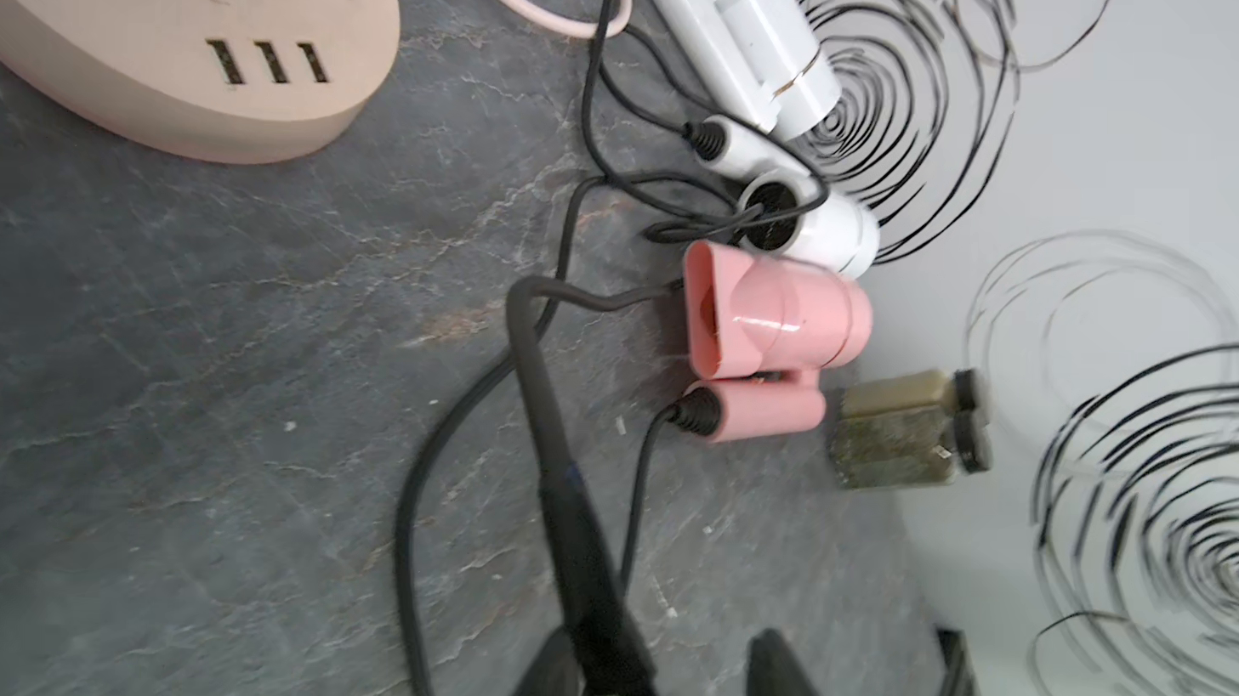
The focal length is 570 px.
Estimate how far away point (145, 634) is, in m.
0.140
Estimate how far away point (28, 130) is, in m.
0.144
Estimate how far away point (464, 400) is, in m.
0.218
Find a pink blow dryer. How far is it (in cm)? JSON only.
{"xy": [776, 315], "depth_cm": 31.6}
